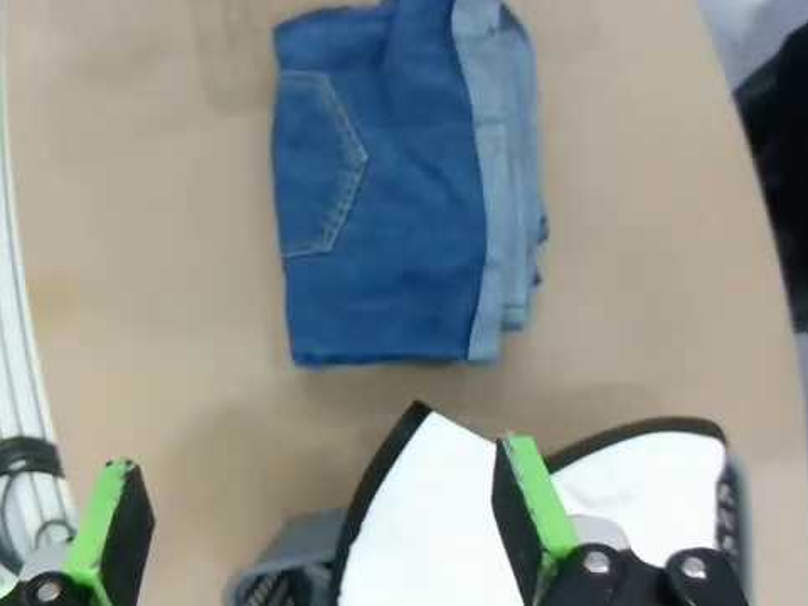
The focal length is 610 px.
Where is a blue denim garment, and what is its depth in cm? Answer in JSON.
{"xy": [376, 162], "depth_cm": 40.1}
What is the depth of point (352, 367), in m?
0.43
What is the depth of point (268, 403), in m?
0.43
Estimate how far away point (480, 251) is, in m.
0.39
